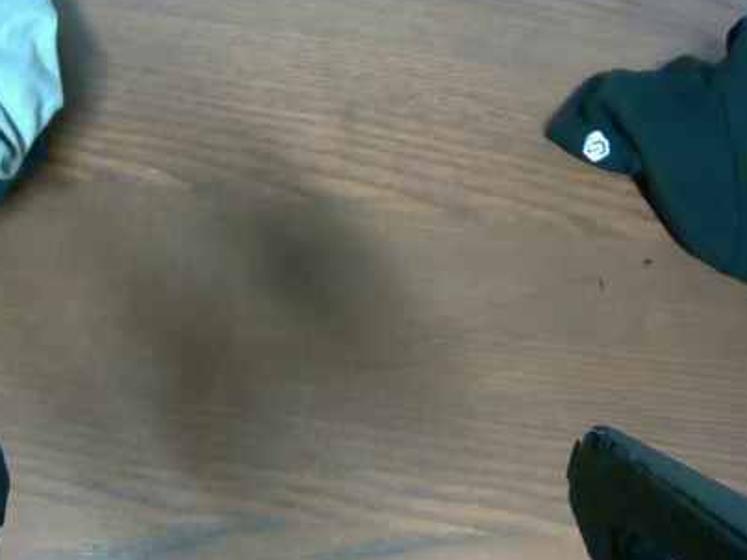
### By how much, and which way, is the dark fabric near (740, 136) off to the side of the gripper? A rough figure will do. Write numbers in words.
right: eleven inches

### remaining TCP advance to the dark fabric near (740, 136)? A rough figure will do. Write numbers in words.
eleven inches

